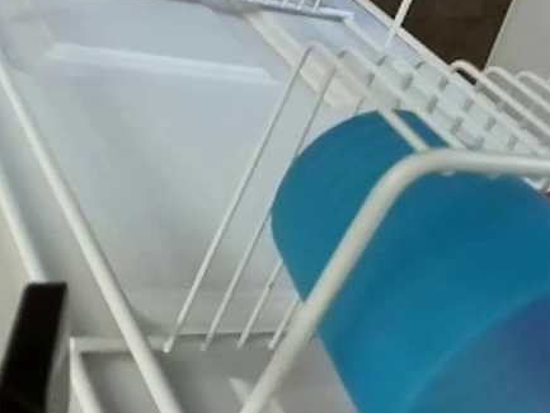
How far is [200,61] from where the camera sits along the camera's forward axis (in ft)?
1.70

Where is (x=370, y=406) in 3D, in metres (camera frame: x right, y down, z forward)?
(0.021, 0.045, 0.215)

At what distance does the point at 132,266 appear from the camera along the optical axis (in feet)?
1.10

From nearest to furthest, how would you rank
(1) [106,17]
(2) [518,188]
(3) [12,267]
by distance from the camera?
(2) [518,188]
(3) [12,267]
(1) [106,17]

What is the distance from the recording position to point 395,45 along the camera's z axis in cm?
61.7

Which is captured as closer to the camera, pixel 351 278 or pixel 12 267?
pixel 351 278

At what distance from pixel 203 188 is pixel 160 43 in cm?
14.9

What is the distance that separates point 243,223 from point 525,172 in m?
0.19

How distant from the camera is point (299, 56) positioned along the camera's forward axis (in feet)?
1.87

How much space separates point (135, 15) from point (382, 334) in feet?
1.22

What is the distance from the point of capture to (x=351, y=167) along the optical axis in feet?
0.76

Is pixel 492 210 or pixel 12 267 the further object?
pixel 12 267

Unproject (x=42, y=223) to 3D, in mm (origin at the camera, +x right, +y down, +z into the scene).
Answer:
(-83, 6, 324)

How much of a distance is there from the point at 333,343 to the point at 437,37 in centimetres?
108.8

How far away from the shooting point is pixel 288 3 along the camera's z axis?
0.64 m

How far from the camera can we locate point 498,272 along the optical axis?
20.5cm

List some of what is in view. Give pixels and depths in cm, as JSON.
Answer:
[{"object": "blue cup", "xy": [446, 261], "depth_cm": 20.8}]

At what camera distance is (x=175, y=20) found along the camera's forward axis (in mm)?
553
